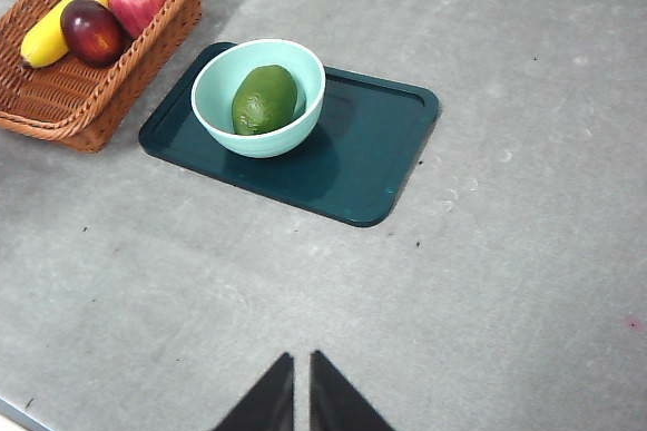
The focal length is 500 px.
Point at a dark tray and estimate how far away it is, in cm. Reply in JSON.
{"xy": [346, 174], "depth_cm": 44.8}
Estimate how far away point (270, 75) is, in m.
0.452
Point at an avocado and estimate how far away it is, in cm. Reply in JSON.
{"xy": [264, 99], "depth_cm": 43.8}
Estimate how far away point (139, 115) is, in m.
0.526
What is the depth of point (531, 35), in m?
0.508
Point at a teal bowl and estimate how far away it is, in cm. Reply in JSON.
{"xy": [215, 87], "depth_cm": 46.2}
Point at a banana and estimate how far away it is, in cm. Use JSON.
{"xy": [43, 46], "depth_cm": 53.3}
